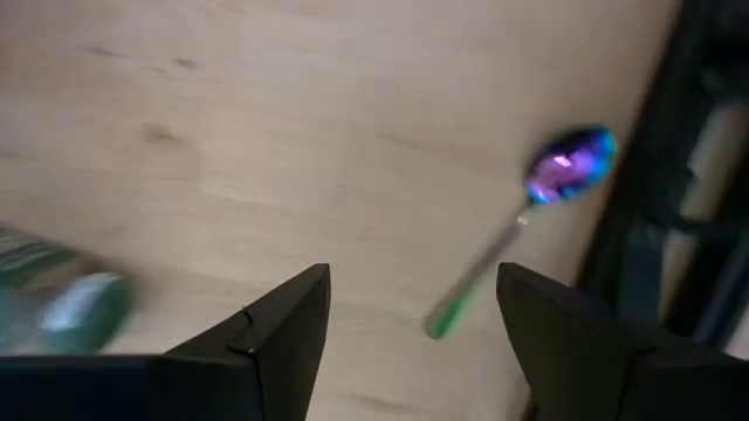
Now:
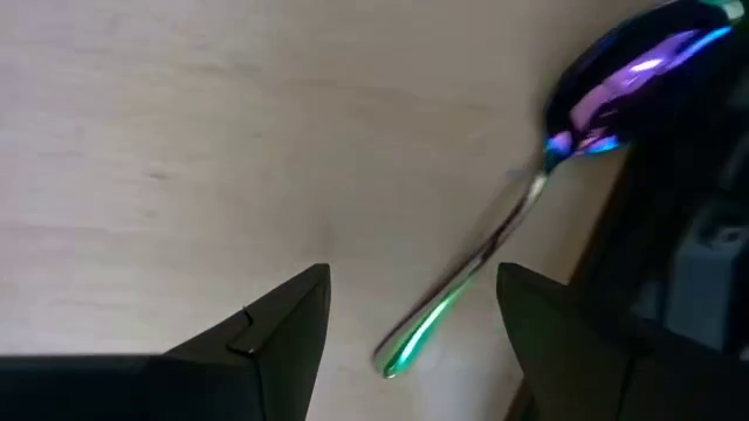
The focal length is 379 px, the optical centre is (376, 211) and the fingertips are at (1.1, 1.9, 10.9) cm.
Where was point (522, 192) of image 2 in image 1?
[517, 220]
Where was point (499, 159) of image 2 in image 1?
[499, 200]
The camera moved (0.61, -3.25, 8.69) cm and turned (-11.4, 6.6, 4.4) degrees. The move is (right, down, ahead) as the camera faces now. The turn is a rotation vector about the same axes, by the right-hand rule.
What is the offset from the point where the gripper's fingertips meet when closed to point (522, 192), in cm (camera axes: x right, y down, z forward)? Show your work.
In image 1: (517, 220)
Lens distortion: small
Without the rotation = (517, 220) rotated by (11.4, -6.6, -4.4) degrees = (468, 136)
Disparity in y = 136 − 192 = -56 px
Pixels from centre = 136 − 211 = -75 px
Depth = (focal length × move down − pixels from centre × move ahead) ÷ disparity = (379 × (-3.25) − (-75) × 8.69) ÷ (-56) = (-1231.75 − (-651.75)) ÷ (-56) = -580 ÷ (-56) = 10.4 cm
Right of the camera = (x − centre x) × depth ÷ focal length = (522 − 376) × 10.4 ÷ 379 = 4.0 cm
Down from the camera = (y − centre y) × depth ÷ focal length = (192 − 211) × 10.4 ÷ 379 = -0.5 cm
Offset = (right, down, depth) − fingertips = (4.0, -0.5, 10.4) − (1.1, 1.9, 10.9) = (2.9, -2.4, -0.5) cm
Between the fingers? no
